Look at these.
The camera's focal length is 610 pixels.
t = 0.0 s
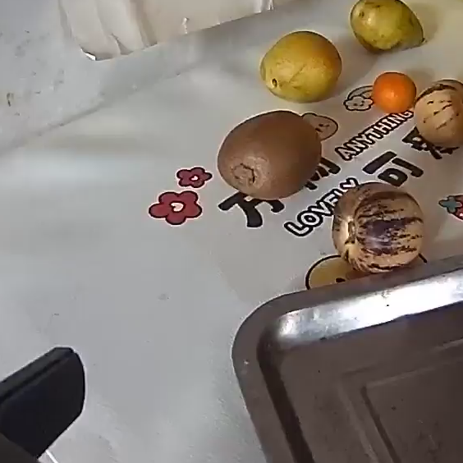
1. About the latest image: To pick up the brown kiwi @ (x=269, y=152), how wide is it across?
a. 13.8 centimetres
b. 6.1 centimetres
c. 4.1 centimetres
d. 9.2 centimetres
b
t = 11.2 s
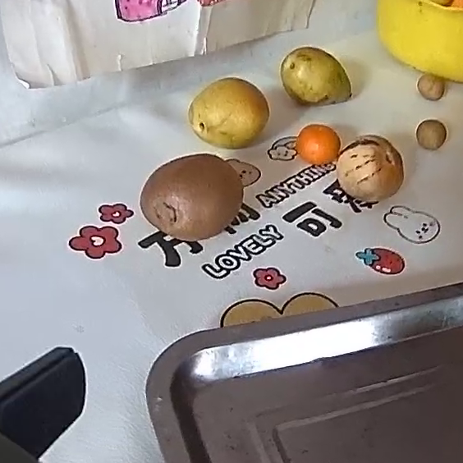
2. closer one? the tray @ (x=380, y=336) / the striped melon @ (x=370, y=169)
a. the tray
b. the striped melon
a
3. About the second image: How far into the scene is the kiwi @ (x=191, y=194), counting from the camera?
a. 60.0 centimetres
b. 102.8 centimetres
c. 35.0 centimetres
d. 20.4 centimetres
c
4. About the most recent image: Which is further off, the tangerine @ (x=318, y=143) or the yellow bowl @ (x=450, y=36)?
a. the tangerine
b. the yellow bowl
b
